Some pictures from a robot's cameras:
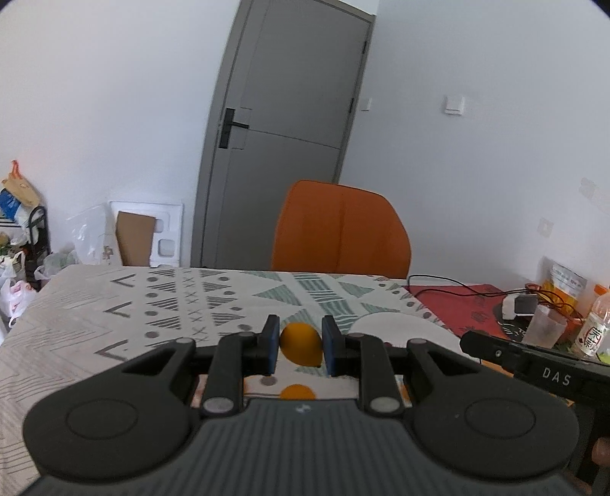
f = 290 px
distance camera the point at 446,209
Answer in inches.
40.4 in
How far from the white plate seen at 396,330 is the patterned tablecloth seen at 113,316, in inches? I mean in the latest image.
15.7 in
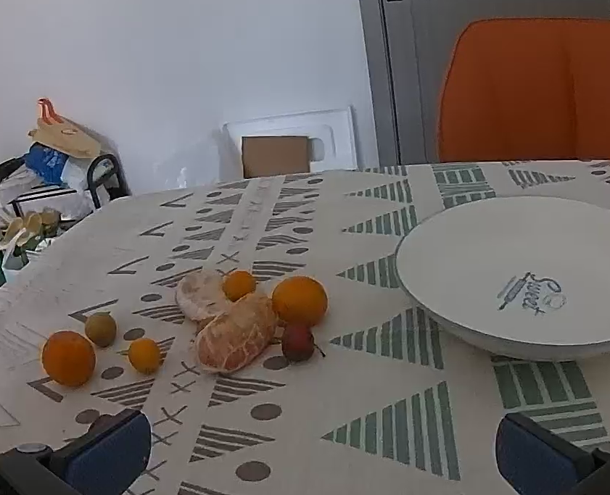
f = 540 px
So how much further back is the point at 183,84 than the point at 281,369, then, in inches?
59.1 in
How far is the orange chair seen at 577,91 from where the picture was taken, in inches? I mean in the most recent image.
30.9 in
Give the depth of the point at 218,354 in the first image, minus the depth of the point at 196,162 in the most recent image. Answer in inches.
-66.9 in
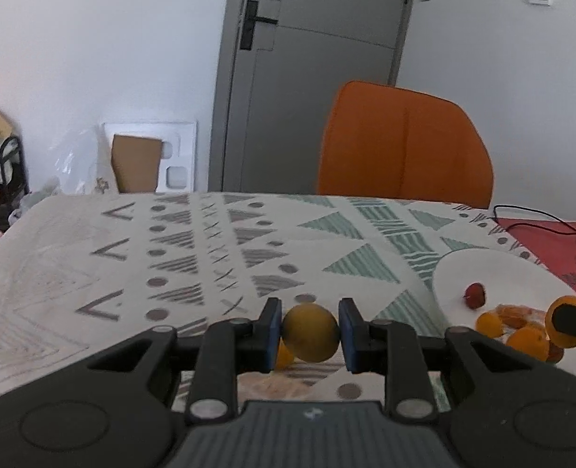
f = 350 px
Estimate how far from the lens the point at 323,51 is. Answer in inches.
57.3 in
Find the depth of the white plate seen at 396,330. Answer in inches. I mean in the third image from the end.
15.6 in
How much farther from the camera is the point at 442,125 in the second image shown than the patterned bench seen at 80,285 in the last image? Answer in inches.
19.6 in
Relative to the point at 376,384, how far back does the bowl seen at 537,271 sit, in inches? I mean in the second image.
2.7 in
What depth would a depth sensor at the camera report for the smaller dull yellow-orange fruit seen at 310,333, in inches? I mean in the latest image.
5.0 in
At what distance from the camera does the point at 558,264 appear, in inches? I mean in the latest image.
17.0 in
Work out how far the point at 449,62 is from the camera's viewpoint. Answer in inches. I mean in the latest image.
47.3 in
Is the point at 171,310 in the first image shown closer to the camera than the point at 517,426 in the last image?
no
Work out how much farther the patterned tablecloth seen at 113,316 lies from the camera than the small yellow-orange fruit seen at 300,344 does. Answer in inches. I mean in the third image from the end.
7.2 in
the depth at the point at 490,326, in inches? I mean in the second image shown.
13.4 in
